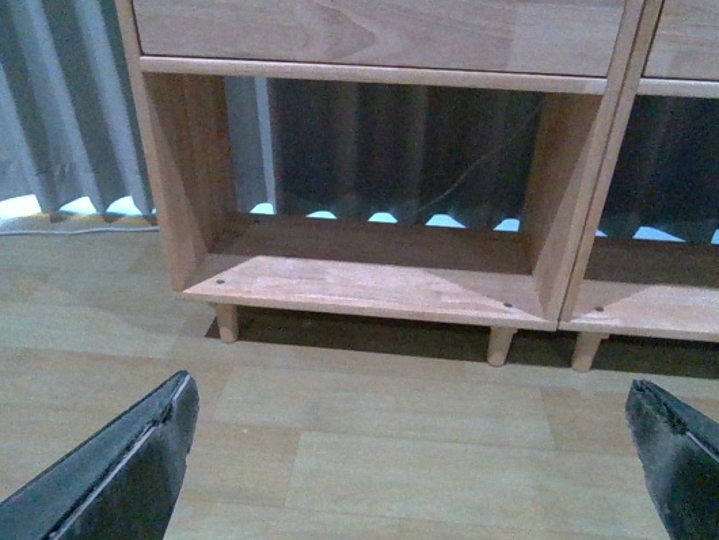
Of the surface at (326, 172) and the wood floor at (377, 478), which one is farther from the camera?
the surface at (326, 172)
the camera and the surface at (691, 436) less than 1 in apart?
no
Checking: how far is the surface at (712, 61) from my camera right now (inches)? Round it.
24 in
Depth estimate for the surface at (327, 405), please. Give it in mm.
802 mm
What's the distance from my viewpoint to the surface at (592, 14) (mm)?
594 mm
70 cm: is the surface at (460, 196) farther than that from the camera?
yes
